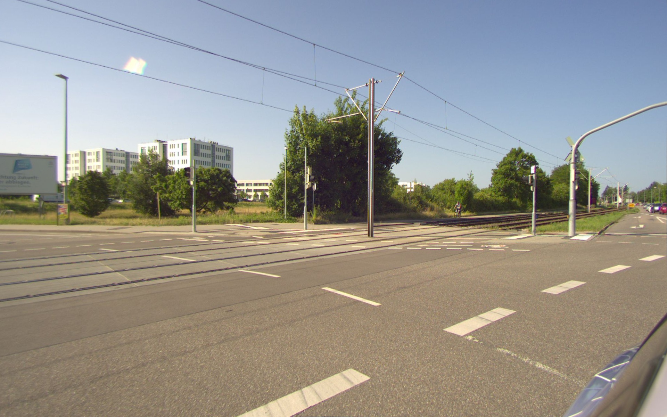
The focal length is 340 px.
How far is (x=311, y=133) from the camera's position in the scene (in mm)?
27057

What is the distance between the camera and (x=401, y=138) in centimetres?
3122

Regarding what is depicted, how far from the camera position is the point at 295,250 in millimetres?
11501

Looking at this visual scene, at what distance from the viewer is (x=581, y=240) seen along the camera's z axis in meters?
14.1

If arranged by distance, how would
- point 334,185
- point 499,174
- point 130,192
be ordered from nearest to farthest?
point 334,185, point 499,174, point 130,192

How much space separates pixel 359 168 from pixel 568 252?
20.8 metres

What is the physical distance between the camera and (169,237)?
1503cm

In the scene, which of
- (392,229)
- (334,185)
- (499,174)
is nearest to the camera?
(392,229)

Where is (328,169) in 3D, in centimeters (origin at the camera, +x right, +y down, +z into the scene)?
(-4, -278, 2870)

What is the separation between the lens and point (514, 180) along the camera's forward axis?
2249 inches

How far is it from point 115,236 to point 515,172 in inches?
2331

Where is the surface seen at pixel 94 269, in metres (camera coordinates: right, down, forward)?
(-5.58, 1.50, 8.21)

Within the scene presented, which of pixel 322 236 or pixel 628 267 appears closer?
pixel 628 267

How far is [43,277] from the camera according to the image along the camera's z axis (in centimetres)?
738

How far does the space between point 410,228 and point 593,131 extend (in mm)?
10073

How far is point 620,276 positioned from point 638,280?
343 millimetres

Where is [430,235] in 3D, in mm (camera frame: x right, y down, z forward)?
(5001, 1438, 16923)

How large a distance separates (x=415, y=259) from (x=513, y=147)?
212 ft

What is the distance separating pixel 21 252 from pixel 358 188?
25001 mm

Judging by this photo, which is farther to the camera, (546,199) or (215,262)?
(546,199)

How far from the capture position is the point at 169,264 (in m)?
9.01

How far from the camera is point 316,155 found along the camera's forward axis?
27.6 m

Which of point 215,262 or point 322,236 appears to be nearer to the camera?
point 215,262
